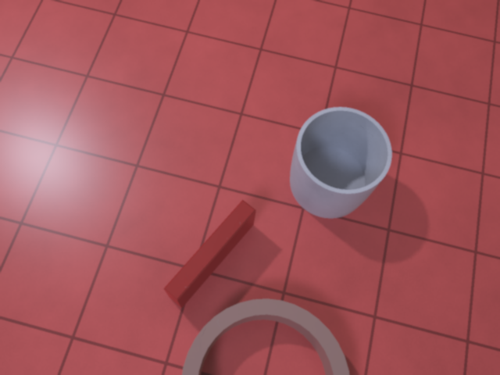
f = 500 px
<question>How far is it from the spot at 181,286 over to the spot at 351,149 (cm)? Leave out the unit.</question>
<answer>14.9</answer>
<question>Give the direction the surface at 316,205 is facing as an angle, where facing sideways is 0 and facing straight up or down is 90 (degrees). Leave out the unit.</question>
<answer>2</answer>
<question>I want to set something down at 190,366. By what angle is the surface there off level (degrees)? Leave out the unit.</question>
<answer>0</answer>
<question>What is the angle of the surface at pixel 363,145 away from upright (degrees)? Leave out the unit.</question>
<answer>2</answer>
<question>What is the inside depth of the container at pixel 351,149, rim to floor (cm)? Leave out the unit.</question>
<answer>4.8</answer>
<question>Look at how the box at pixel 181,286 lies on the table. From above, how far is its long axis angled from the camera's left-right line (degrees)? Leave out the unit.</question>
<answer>51</answer>
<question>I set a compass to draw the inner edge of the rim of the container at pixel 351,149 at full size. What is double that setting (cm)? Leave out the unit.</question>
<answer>5.3</answer>
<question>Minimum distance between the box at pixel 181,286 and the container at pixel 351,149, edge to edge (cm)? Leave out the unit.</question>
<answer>3.2</answer>
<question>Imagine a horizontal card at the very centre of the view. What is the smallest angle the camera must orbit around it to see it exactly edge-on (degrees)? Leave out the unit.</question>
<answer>68</answer>
